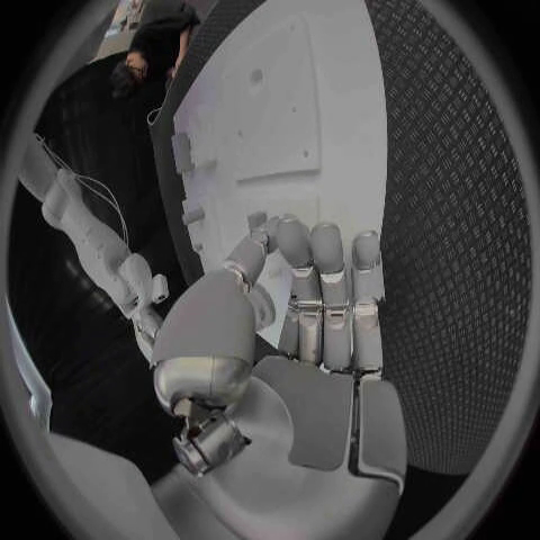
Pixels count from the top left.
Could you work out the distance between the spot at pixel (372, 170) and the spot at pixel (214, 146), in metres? Close to 0.186 metres.
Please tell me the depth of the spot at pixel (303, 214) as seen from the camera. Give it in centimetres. Approximately 12.3 centimetres.
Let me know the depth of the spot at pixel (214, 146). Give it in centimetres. Roughly 17.0 centimetres from the viewpoint.
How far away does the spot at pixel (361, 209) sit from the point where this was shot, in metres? It's 0.097 metres away.
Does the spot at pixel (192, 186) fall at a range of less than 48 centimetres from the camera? yes
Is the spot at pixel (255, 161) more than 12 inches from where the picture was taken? no
